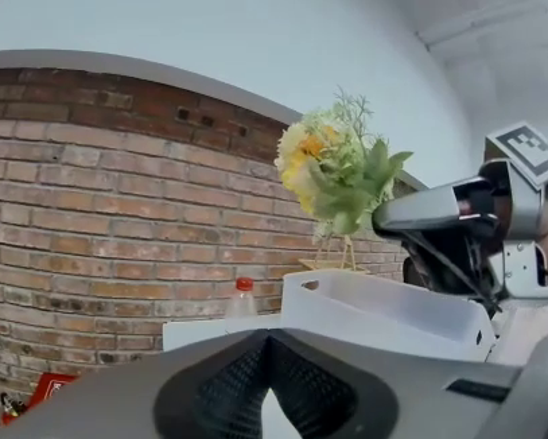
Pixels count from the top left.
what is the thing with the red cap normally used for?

holding a drink or other liquid

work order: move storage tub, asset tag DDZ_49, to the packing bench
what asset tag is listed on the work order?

DDZ_49

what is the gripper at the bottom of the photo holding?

nothing that can be seen

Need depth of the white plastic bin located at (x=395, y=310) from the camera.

16.2 in

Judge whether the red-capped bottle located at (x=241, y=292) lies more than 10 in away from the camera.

yep

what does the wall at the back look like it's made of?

brick

